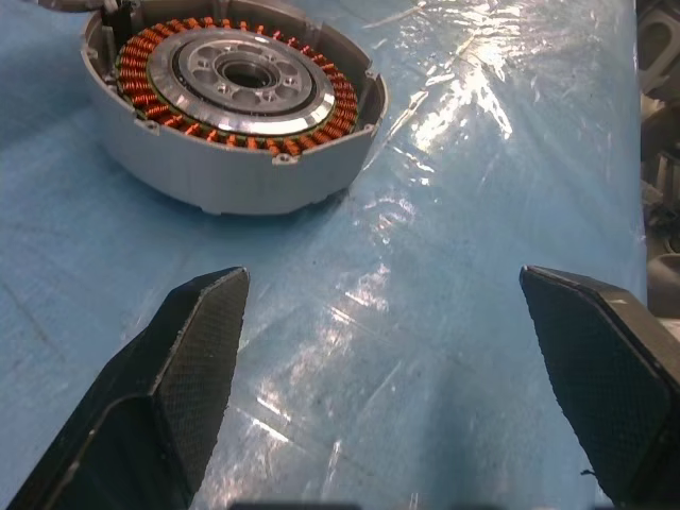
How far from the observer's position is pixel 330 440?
10.4 cm

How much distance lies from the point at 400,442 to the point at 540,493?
1.58 inches

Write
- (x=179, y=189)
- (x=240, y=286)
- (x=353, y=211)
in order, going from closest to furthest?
(x=240, y=286)
(x=179, y=189)
(x=353, y=211)

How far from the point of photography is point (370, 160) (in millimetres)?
172

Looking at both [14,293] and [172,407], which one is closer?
[172,407]

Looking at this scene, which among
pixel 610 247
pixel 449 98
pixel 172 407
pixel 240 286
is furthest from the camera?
pixel 449 98

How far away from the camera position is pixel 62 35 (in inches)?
6.50

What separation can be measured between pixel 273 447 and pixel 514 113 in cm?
21.7

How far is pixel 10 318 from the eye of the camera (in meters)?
0.100

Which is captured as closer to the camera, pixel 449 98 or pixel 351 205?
pixel 351 205

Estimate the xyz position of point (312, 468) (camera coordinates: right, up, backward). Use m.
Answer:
(-0.007, -0.051, -0.099)

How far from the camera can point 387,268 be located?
14.1cm

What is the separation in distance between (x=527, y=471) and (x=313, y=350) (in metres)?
0.066

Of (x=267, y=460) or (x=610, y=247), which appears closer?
(x=267, y=460)

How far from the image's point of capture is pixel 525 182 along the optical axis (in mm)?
194

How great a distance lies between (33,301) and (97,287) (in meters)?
0.014

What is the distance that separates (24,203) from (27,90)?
5.2 cm

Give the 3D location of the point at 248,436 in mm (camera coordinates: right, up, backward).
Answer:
(-23, -43, -99)

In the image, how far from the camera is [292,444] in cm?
10.1

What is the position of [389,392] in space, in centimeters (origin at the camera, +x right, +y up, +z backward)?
(1.3, -3.8, -11.5)

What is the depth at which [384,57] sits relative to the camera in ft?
0.748

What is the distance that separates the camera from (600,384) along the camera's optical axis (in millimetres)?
72

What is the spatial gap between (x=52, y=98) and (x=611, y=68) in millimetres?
380
